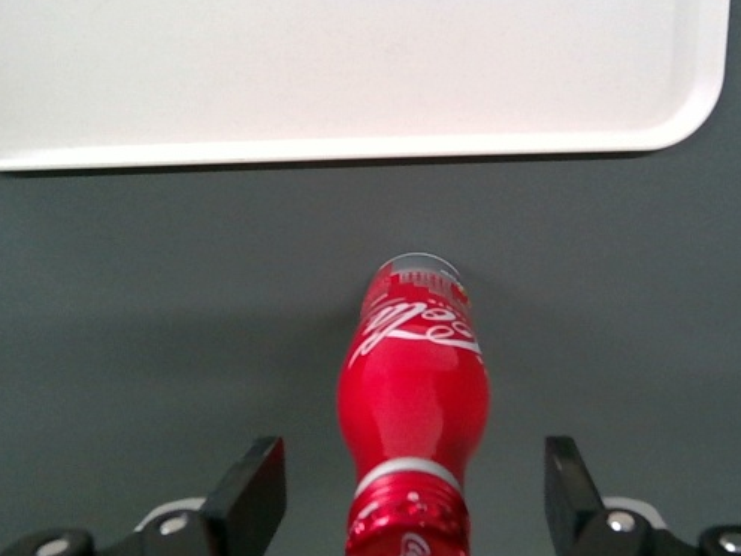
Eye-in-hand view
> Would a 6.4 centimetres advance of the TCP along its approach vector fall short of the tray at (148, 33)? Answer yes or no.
yes
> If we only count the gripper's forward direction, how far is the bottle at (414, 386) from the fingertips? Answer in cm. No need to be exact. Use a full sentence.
Projected onto the approach axis, the distance from the fingertips to the bottle at (414, 386) comes to 1 centimetre.
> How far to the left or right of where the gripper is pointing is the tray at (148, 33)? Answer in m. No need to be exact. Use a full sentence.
To line the gripper up with the tray at (148, 33), it needs to move 0.12 metres to the left.
